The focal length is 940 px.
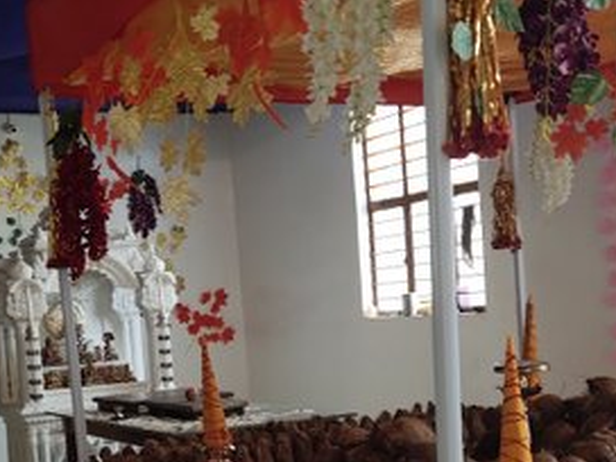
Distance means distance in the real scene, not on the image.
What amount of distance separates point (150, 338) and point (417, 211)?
6.93ft

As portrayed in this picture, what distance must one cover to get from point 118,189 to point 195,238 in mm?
4955

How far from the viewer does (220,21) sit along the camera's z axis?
2506mm

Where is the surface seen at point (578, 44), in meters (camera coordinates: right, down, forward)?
(0.41, -0.29, 1.53)

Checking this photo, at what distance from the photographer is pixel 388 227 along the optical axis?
7.06 m

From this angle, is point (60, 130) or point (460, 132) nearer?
point (460, 132)

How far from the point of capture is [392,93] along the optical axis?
3827 millimetres

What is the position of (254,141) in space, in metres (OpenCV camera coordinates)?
(-0.48, -0.78, 8.34)

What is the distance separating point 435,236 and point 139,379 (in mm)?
5618

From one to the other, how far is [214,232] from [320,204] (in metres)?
1.32

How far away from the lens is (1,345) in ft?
19.5

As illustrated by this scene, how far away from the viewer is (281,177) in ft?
26.2

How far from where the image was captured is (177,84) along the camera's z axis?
104 inches

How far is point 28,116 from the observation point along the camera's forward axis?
7.46 meters

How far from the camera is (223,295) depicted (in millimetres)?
8338

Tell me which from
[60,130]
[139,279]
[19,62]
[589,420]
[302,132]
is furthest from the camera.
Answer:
[302,132]

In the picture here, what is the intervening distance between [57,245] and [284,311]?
4952 millimetres

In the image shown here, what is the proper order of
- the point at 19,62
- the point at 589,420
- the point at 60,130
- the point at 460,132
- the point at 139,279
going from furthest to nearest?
the point at 139,279 > the point at 19,62 > the point at 60,130 > the point at 589,420 > the point at 460,132

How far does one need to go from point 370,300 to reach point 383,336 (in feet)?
1.28

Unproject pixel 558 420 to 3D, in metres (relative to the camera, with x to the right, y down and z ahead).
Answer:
(0.66, 0.51, 2.57)

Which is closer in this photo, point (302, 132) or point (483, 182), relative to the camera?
point (483, 182)

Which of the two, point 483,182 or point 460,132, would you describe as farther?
point 483,182

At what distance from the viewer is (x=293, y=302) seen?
25.9 ft
